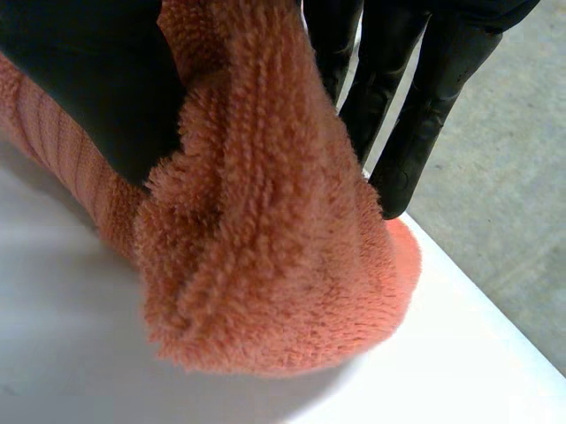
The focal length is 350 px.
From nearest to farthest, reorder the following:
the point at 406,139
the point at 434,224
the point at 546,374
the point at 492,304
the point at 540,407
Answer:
1. the point at 406,139
2. the point at 540,407
3. the point at 546,374
4. the point at 492,304
5. the point at 434,224

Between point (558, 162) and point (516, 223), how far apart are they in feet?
0.351

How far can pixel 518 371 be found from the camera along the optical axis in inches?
13.16

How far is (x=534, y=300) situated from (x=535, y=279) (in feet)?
0.101

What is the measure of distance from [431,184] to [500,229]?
13.9 cm

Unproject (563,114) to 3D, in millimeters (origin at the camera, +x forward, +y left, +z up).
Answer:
(525, -432, 144)

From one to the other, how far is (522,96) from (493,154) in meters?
0.102

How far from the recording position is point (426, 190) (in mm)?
645

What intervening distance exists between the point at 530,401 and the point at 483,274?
0.300 meters

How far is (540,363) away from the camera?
0.426m

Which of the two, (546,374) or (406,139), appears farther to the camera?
(546,374)

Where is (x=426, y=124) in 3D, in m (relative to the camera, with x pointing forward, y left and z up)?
(0.117, -0.050, 0.029)

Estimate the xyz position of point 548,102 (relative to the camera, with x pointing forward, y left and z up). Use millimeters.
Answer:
(541, -421, 167)

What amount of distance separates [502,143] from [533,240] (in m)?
0.166

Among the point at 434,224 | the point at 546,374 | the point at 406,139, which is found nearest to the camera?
the point at 406,139

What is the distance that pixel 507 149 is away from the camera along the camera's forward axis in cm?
56.7

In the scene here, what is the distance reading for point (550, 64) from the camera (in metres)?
0.549

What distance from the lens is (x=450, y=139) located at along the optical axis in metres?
0.633

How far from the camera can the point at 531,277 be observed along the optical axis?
20.18 inches

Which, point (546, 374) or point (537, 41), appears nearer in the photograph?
point (546, 374)

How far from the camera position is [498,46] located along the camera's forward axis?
60.7cm

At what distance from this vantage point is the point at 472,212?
58.4cm
